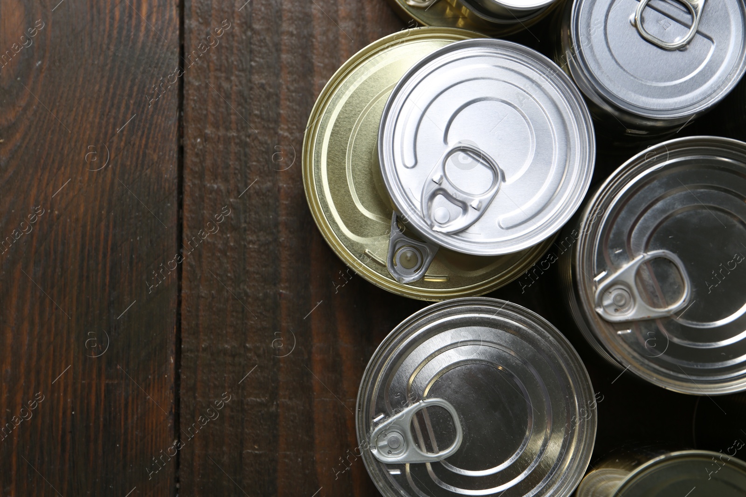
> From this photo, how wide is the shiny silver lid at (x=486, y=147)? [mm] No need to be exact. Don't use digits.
seventy-three millimetres
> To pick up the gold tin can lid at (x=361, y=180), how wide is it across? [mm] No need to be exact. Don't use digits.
ninety-one millimetres
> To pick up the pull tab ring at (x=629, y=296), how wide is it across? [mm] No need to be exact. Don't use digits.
twenty millimetres
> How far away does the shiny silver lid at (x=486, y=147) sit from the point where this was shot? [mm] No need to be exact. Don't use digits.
one hundred ninety-three millimetres
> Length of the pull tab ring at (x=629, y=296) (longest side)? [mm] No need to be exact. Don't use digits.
thirty-three millimetres
